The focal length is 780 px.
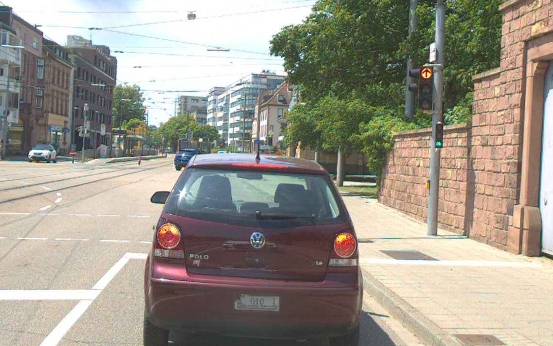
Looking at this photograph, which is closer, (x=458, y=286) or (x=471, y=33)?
(x=458, y=286)

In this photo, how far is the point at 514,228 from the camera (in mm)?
12578

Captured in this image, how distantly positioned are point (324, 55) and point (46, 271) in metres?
18.4

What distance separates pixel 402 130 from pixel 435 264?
12.0 metres

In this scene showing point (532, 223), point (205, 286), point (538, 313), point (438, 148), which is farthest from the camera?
point (438, 148)

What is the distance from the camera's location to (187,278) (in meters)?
5.32

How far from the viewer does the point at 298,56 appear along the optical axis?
1125 inches

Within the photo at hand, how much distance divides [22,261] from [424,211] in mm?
10780

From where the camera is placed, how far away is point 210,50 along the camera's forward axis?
58.3 m

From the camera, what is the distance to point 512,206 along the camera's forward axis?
504 inches

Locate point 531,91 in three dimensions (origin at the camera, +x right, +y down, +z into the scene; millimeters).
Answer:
(3994, -1219, 12312)

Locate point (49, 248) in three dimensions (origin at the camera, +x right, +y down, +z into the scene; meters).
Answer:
(-3.35, 1.05, 11.38)

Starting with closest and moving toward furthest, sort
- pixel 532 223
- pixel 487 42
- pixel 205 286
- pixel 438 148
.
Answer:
1. pixel 205 286
2. pixel 532 223
3. pixel 438 148
4. pixel 487 42

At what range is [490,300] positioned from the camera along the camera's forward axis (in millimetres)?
7920

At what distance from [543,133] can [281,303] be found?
26.8ft

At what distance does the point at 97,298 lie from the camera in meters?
7.81

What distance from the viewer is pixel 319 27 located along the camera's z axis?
88.2ft

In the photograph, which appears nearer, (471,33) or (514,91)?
(514,91)

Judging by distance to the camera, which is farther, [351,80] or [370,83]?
[370,83]

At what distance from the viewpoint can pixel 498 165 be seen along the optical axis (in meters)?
13.5

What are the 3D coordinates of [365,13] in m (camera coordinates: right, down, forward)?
(2.89, -4.94, 25.22)

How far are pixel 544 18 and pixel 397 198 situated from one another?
1006 centimetres

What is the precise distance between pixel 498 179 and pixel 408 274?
445cm
